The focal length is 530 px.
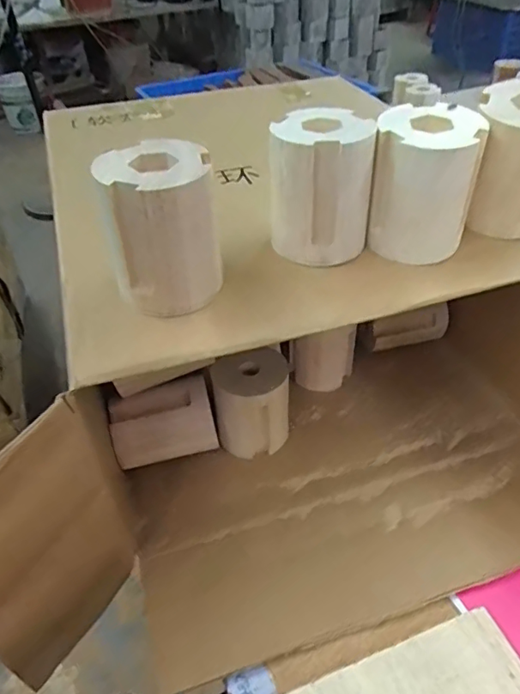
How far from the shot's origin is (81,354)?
35.3cm

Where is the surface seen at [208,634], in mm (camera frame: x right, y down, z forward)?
(-43, 237, 435)

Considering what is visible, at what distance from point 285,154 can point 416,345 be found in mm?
372

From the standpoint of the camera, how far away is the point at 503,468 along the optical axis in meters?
0.554

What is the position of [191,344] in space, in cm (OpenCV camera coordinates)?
(-4.7, -0.1, 36.0)

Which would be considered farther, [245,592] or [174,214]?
[245,592]

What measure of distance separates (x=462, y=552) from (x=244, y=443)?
0.766ft

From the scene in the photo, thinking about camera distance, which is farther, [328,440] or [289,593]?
[328,440]

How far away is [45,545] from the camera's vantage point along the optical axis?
1.204 feet

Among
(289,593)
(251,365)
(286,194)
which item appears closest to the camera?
(286,194)

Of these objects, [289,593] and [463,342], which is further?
[463,342]

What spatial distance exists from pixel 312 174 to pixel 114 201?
0.472 ft

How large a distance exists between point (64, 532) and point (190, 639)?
0.473 feet

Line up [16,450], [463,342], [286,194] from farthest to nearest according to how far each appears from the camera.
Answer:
[463,342] > [286,194] > [16,450]

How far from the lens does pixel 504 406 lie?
597mm

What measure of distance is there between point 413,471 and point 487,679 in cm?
20.1

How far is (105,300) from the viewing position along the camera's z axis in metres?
0.390

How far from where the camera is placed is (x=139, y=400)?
0.528 meters

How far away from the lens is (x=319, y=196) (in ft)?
1.279

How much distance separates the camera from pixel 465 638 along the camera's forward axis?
0.405 meters

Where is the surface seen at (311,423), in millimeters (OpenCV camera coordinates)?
(59, 89, 612)

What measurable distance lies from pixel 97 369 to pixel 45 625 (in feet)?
0.663

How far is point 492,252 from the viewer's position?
44.5 centimetres
